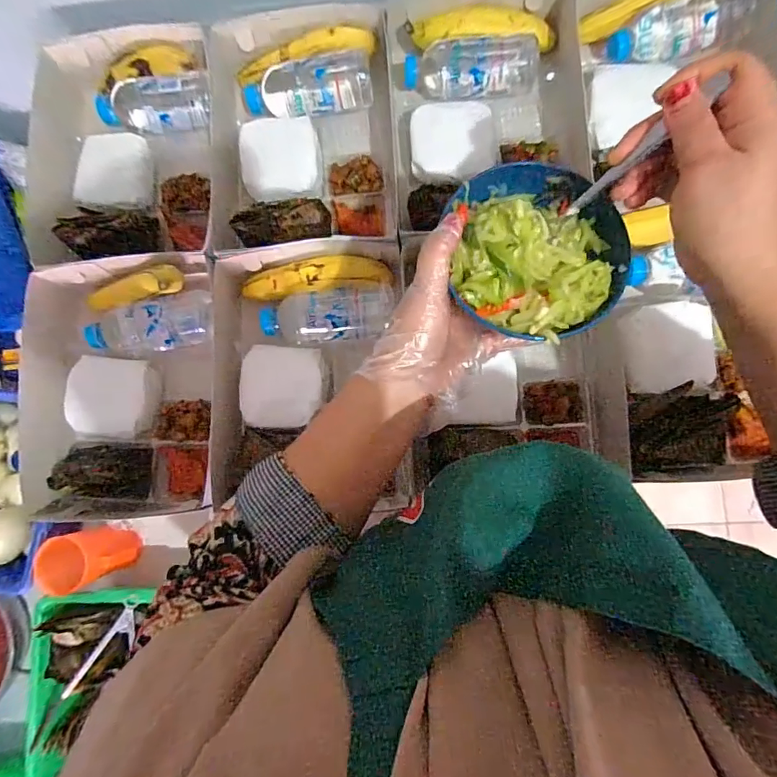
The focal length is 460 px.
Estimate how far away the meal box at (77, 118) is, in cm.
56.2
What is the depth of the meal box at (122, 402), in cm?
51.9
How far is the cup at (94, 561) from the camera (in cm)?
71.8
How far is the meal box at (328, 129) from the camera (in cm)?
53.5
